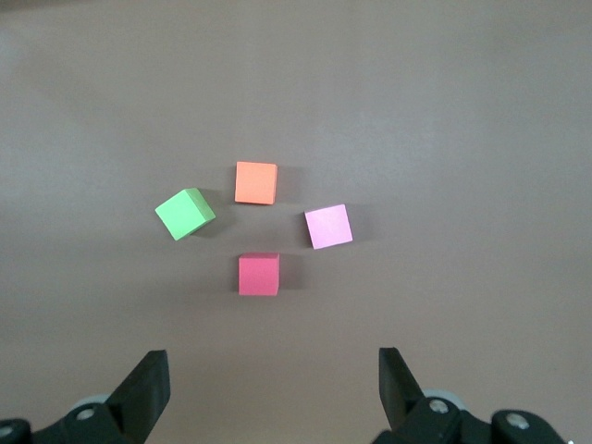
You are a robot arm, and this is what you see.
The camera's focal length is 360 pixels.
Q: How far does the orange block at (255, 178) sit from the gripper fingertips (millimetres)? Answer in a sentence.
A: The distance from the fingertips to the orange block at (255, 178) is 415 millimetres.
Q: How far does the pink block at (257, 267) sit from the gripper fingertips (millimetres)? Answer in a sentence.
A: The distance from the fingertips to the pink block at (257, 267) is 407 millimetres.
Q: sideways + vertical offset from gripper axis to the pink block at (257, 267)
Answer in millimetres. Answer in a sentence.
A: It's 50 millimetres left and 57 millimetres down in the gripper's frame.
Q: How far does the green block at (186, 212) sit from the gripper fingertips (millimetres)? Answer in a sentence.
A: The distance from the fingertips to the green block at (186, 212) is 432 millimetres.
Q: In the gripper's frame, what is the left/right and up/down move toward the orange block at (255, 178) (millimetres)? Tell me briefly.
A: You'd move 51 millimetres left and 84 millimetres up.
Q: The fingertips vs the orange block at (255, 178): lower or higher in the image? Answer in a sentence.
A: The fingertips are lower in the image.
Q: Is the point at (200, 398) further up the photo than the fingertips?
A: No.
